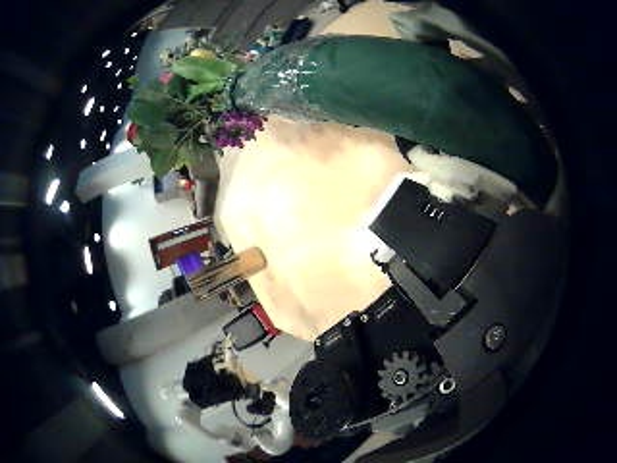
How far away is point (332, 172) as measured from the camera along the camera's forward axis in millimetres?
279

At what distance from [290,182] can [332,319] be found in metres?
0.413

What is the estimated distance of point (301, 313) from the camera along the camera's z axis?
19.89 inches

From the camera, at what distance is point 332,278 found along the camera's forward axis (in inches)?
13.79

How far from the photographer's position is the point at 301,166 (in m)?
0.330

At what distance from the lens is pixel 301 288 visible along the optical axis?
457 millimetres

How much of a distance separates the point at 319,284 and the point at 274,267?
23.4cm

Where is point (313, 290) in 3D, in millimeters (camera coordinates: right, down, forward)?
(27, 187, 416)

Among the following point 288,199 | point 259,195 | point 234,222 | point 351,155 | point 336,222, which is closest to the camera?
point 351,155

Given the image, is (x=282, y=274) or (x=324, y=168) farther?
(x=282, y=274)

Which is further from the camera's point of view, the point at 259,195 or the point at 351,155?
the point at 259,195

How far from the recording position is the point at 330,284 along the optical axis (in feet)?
1.182

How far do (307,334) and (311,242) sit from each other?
17.36 inches

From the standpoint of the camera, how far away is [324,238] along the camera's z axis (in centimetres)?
34.1

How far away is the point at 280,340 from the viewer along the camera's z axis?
79.45 inches

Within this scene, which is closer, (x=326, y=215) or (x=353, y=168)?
(x=353, y=168)

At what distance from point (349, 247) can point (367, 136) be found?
8.54 inches

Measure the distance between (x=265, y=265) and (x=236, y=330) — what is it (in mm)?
1776

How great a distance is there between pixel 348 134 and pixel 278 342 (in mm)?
2741

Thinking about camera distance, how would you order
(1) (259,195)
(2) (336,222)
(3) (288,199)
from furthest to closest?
(1) (259,195) > (3) (288,199) > (2) (336,222)

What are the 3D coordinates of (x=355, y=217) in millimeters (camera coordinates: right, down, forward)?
(99, -21, 271)

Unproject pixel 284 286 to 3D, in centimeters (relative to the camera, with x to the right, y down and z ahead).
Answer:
(-7.7, 22.8, 54.1)

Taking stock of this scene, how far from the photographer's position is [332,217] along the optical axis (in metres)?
0.309
